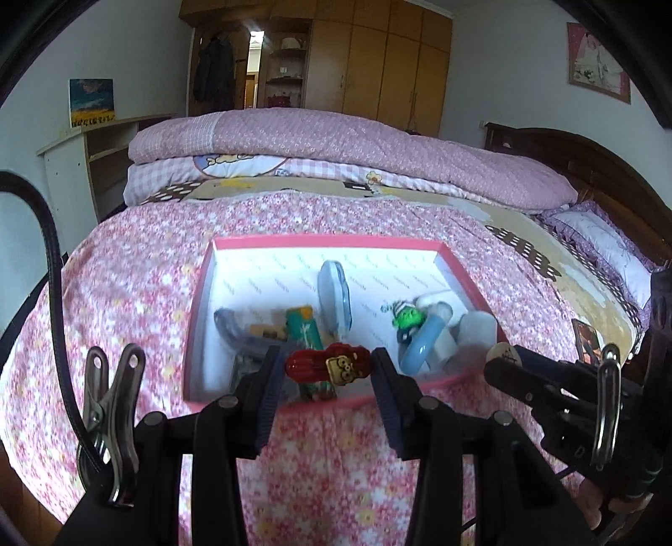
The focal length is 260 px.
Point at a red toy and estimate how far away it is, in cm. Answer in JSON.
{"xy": [341, 363], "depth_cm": 11.2}
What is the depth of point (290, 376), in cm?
11.4
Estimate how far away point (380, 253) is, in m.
0.30
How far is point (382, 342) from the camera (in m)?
0.22
